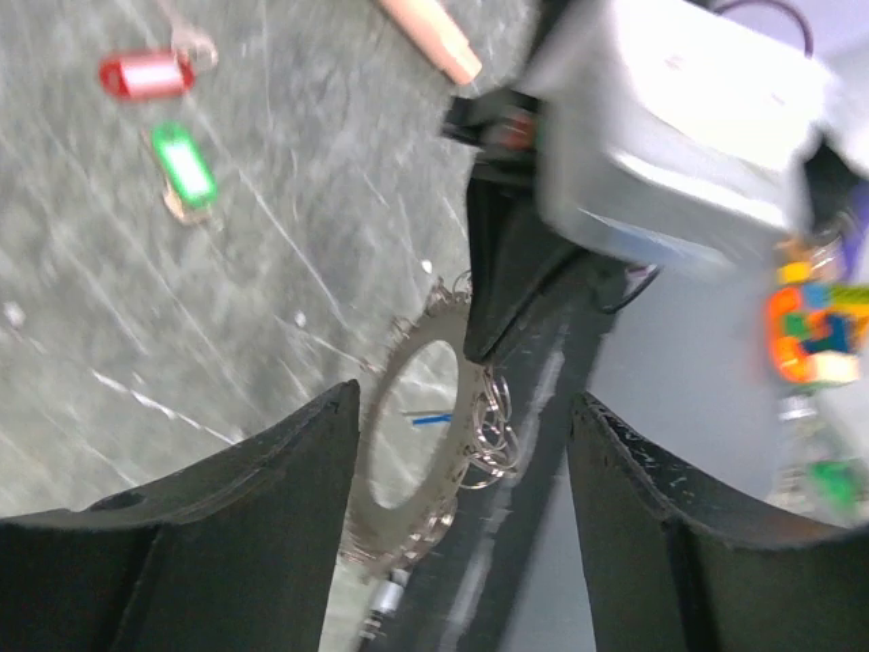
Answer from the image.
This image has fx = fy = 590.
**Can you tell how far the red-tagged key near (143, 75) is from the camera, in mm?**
324 mm

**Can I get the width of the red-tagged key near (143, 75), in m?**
0.026 m

